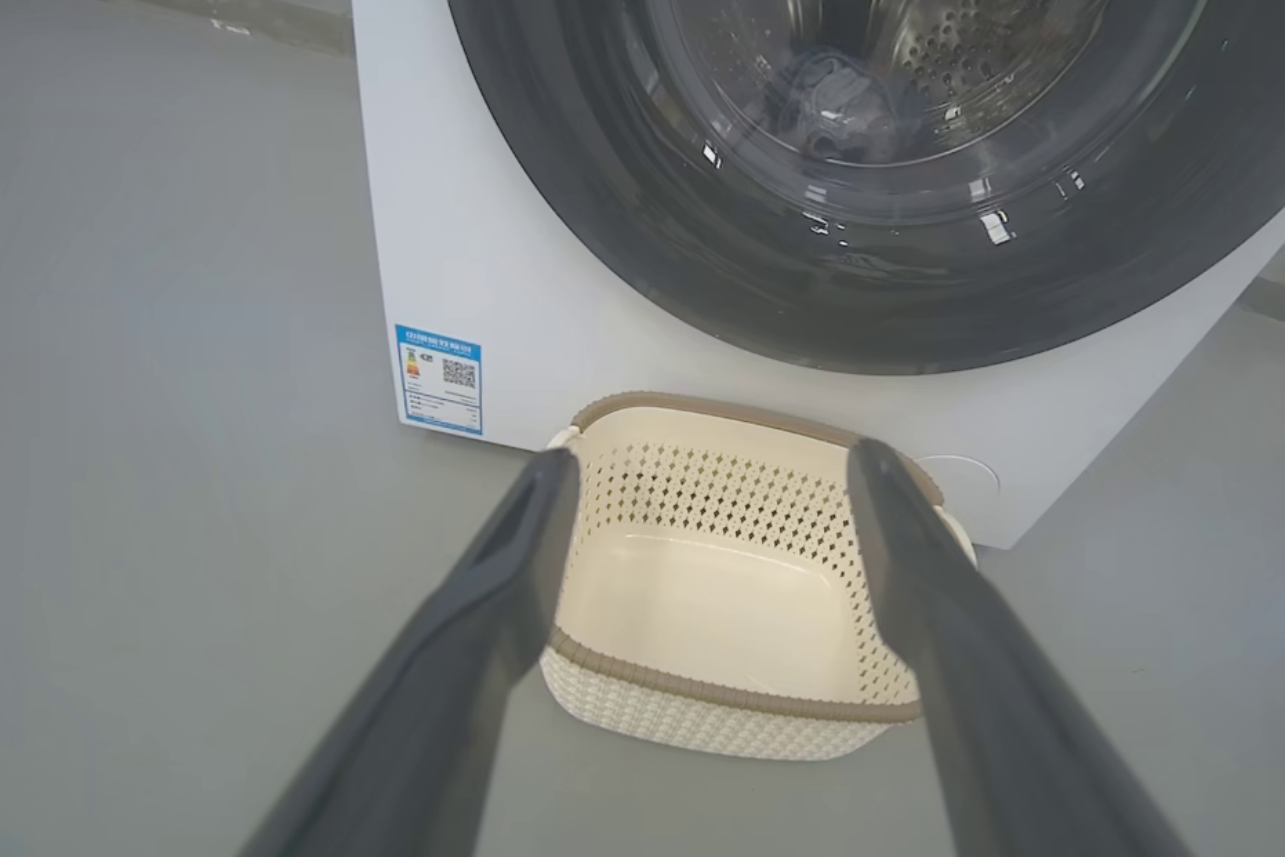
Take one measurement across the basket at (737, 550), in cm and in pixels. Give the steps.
Actual span ≈ 23.4 cm
Edge pixels: (726, 753), (746, 407)
Span in the image = √((746 - 726)² + (753 - 407)²) = 347 px
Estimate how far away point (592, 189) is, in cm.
39.3
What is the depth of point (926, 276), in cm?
41.3
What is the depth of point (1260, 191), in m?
0.351
